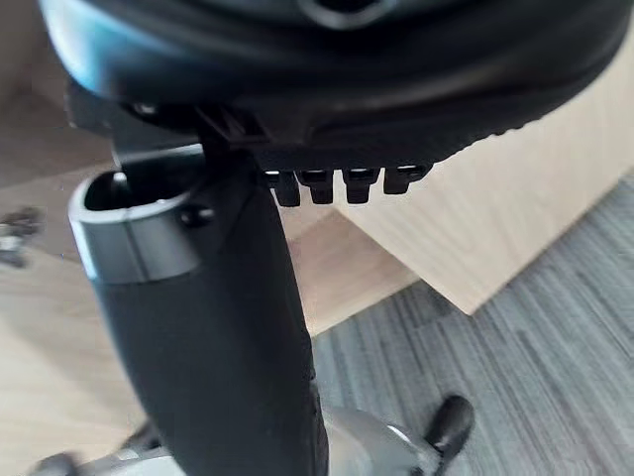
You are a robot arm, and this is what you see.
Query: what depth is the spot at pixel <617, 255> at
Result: Approx. 0.54 m
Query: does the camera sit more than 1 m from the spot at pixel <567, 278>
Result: No
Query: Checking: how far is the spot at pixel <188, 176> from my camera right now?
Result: Approx. 0.05 m
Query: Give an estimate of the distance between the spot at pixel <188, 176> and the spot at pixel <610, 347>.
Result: Approx. 0.70 m
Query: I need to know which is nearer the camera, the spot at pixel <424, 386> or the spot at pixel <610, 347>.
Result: The spot at pixel <610, 347>
